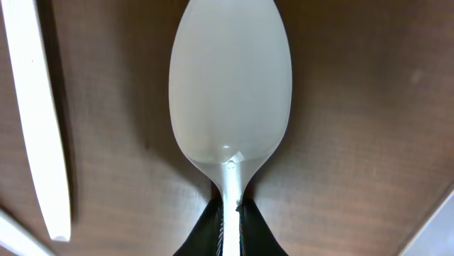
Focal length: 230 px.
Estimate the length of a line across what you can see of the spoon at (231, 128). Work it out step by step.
Actual size: about 3.7 cm
Opposite edges: (172, 128), (285, 128)
Size in the image = 285 - 172 = 113 px
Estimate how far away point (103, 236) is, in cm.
10.7
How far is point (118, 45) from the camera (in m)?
0.064
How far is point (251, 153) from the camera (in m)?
0.080
